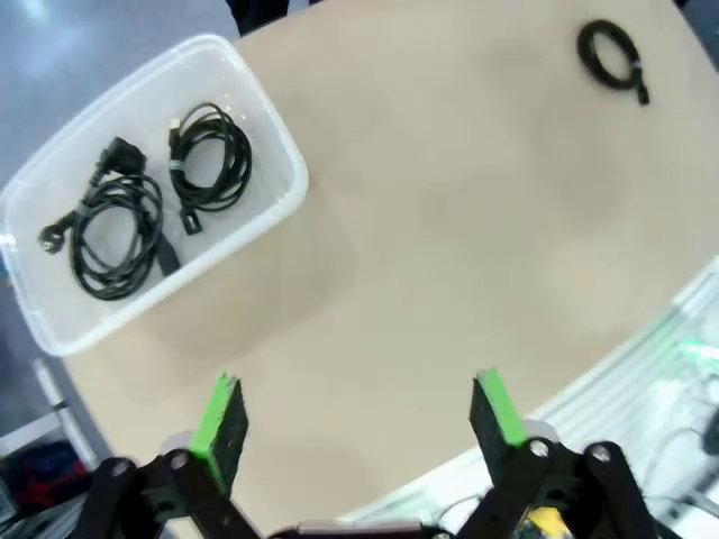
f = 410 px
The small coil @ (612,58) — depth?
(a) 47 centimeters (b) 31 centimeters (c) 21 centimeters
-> a
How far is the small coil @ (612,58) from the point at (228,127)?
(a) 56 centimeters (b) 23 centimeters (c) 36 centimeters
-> a
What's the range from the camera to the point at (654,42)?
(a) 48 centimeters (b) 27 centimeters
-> a
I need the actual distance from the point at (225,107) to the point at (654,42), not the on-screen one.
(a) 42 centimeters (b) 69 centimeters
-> b
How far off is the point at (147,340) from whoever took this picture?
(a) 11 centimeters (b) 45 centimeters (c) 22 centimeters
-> b
